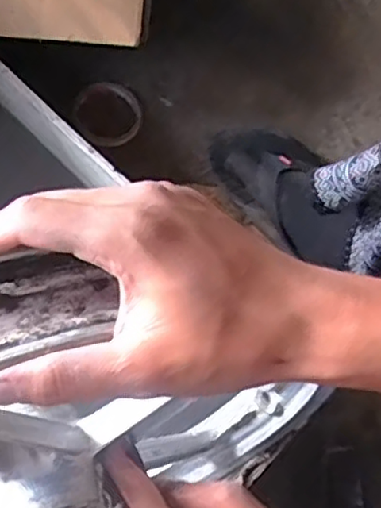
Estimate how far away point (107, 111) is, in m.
0.79
